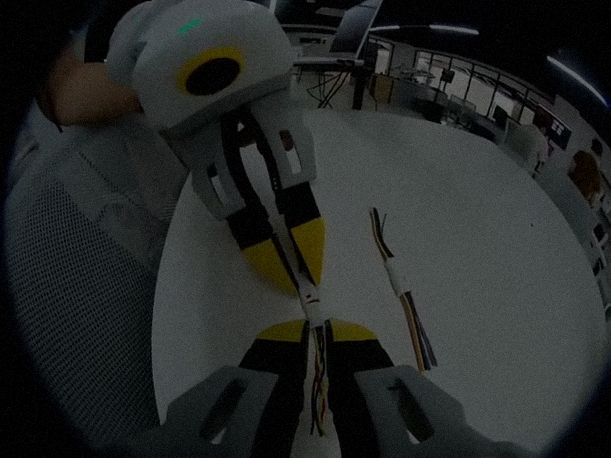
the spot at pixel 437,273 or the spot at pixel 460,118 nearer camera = spot at pixel 437,273
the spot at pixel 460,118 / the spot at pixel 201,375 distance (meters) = 5.57
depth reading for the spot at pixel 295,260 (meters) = 0.16
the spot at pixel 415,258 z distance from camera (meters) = 0.17
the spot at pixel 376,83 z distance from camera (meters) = 3.56
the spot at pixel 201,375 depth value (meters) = 0.10
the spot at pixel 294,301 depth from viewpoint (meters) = 0.14
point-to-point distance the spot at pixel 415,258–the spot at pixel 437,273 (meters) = 0.03
